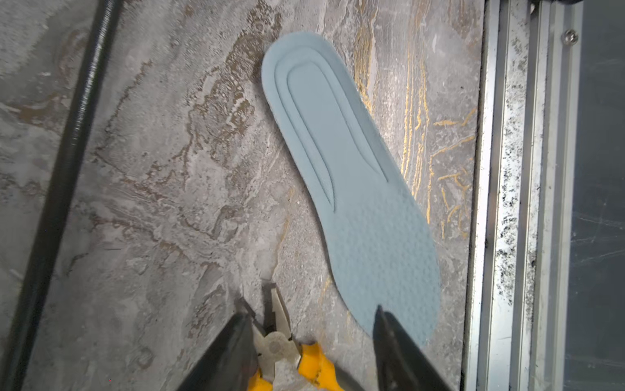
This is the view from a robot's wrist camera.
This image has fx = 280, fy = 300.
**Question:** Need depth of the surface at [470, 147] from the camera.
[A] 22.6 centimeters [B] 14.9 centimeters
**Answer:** A

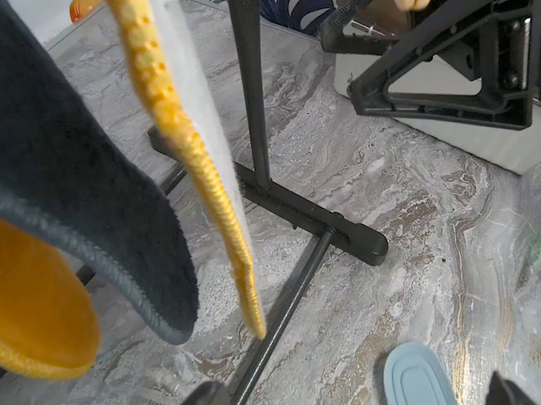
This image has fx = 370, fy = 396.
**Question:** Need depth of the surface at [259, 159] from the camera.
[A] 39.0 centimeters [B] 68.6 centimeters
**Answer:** A

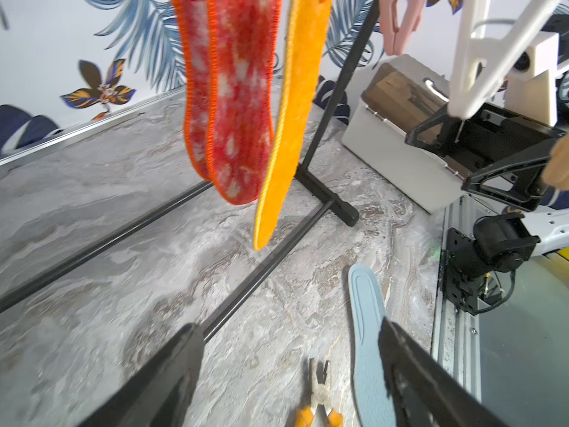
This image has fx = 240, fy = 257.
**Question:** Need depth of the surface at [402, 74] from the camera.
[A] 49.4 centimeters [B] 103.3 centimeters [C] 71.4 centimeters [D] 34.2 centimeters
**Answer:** A

